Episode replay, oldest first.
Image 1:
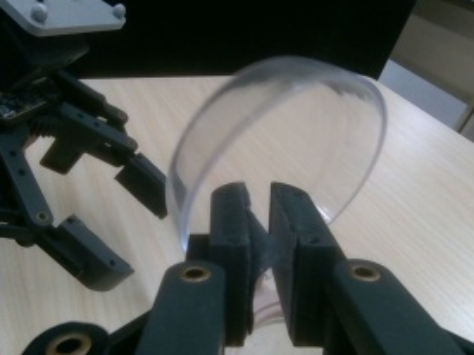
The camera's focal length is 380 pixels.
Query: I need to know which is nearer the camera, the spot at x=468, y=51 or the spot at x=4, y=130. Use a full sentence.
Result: Between the spot at x=468, y=51 and the spot at x=4, y=130, the one closer to the camera is the spot at x=4, y=130.
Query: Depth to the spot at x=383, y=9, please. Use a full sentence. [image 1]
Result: The range from the camera to the spot at x=383, y=9 is 44.6 inches.
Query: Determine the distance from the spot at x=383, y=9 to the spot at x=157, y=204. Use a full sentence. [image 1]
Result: Between the spot at x=383, y=9 and the spot at x=157, y=204, the distance is 44.8 inches.
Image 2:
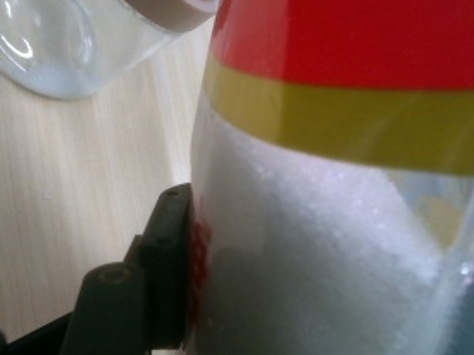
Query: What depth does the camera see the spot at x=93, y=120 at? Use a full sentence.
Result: The distance from the camera to the spot at x=93, y=120 is 7.8 inches.
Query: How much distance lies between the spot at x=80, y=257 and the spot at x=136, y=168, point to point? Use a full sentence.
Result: Taking depth into account, the spot at x=80, y=257 and the spot at x=136, y=168 are 2.5 inches apart.
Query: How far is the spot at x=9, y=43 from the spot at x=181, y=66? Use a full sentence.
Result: distance from the spot at x=9, y=43 to the spot at x=181, y=66 is roughly 5.2 inches
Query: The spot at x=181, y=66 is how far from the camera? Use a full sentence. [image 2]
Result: Looking through the camera, the spot at x=181, y=66 is about 11.1 inches away.
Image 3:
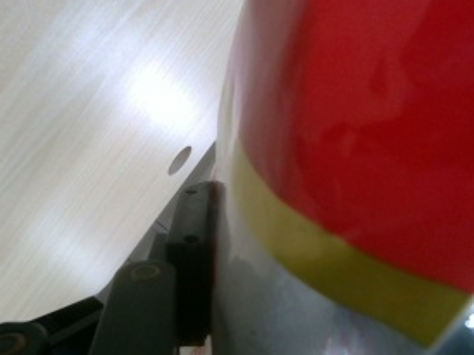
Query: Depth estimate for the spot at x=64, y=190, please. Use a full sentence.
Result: The picture puts the spot at x=64, y=190 at a depth of 12.2 inches.
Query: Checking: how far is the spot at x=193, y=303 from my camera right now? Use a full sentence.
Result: The estimated depth of the spot at x=193, y=303 from the camera is 3.2 inches.
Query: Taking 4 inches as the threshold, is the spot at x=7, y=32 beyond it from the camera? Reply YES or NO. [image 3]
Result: YES
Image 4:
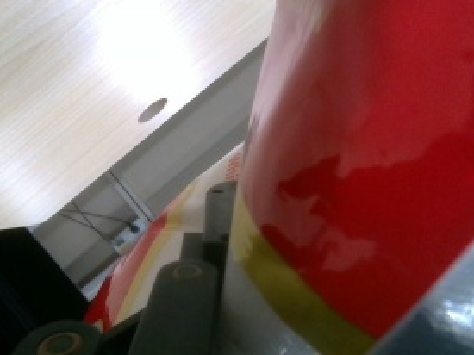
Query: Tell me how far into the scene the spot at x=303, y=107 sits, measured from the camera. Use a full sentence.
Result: The spot at x=303, y=107 has a depth from the camera of 2.8 inches.
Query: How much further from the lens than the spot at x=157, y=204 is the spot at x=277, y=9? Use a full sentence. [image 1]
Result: The range offset of the spot at x=277, y=9 beyond the spot at x=157, y=204 is 28.1 inches.
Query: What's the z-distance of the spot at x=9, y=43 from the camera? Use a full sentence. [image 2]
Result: The distance from the camera to the spot at x=9, y=43 is 6.6 inches.
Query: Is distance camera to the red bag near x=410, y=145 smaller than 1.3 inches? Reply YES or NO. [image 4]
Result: NO
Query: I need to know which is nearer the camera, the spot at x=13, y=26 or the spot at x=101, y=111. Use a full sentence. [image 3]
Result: Between the spot at x=101, y=111 and the spot at x=13, y=26, the nearer to the camera turns out to be the spot at x=13, y=26.
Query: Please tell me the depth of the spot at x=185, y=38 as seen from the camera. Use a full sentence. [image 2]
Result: From where the picture was taken, the spot at x=185, y=38 is about 11.7 inches away.
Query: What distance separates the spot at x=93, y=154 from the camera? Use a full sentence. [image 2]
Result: The spot at x=93, y=154 lies at roughly 7.5 inches from the camera.
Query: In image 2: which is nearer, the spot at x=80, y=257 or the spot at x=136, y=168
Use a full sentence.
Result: Measured from the camera, the closer of the spot at x=80, y=257 and the spot at x=136, y=168 is the spot at x=80, y=257.
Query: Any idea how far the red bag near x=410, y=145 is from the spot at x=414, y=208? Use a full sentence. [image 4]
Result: As the crow flies, the red bag near x=410, y=145 to the spot at x=414, y=208 is 0.4 inches.
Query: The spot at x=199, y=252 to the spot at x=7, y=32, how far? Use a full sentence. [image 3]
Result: The segment joining the spot at x=199, y=252 and the spot at x=7, y=32 has a length of 6.4 inches.
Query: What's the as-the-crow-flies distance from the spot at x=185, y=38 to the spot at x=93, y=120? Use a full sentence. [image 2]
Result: The 3D distance between the spot at x=185, y=38 and the spot at x=93, y=120 comes to 5.2 inches.
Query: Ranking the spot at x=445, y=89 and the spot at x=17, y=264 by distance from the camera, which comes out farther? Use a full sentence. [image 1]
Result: Of the spot at x=445, y=89 and the spot at x=17, y=264, the one farther from the camera is the spot at x=445, y=89.
